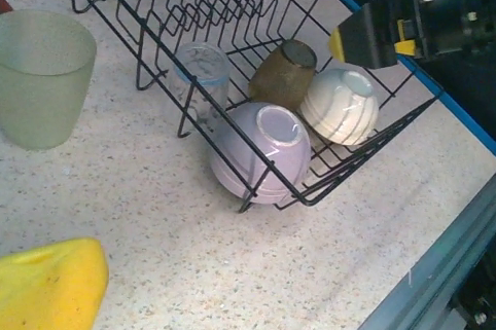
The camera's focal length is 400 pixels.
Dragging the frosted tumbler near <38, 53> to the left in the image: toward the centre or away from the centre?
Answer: away from the centre
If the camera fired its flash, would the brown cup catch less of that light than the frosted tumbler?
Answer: yes
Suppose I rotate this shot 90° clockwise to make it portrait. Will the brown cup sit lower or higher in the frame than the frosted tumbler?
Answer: lower
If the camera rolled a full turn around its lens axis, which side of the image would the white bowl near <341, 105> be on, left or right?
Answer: right
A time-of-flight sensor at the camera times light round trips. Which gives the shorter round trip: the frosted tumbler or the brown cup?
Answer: the frosted tumbler
